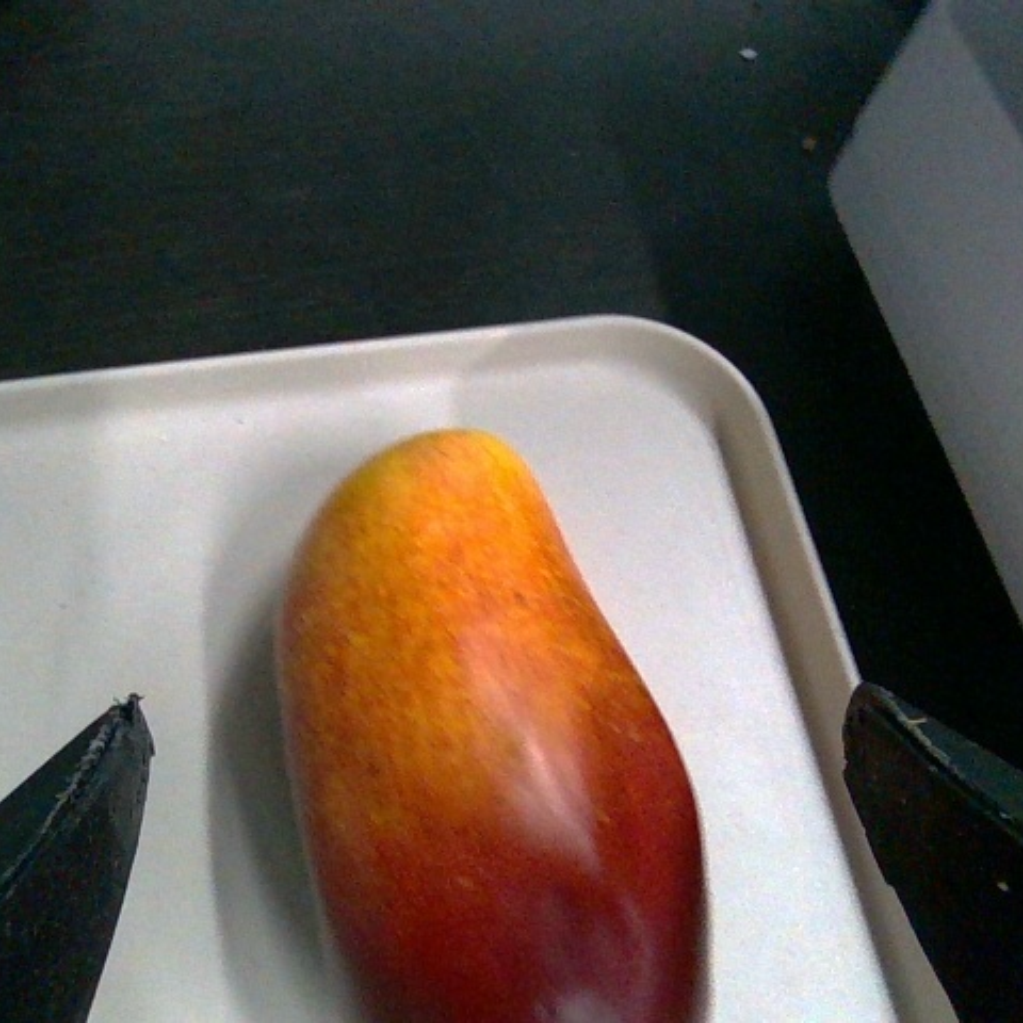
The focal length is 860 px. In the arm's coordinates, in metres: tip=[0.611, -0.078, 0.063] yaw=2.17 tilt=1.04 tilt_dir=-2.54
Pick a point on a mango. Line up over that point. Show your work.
Mango: pixel (491, 747)
Going straight down, the gripper lands at: (484, 758)
Gap right in the picture ≈ 0.001 m
Gap up in the picture ≈ 0.002 m
Picture right, in the arm's axes = (cos(yaw), sin(yaw)) = (cos(2.17), sin(2.17)) = (-0.564, 0.826)
Picture up, in the arm's axes = (-sin(yaw), cos(yaw)) = (-0.826, -0.564)
Move = gap right × picture right + gap up × picture up = 0.001 × (-0.564, 0.826) + 0.002 × (-0.826, -0.564) = (-0.002, 0.000) m
Target = tip + move = (0.611, -0.078) + (-0.002, 0.000) = (0.609, -0.078) m
Distance to move = √((-0.002)² + 0.000²) = 0.002 m
Lined up before the move (within 0.02 m)? 0.002 < 0.02, so yes
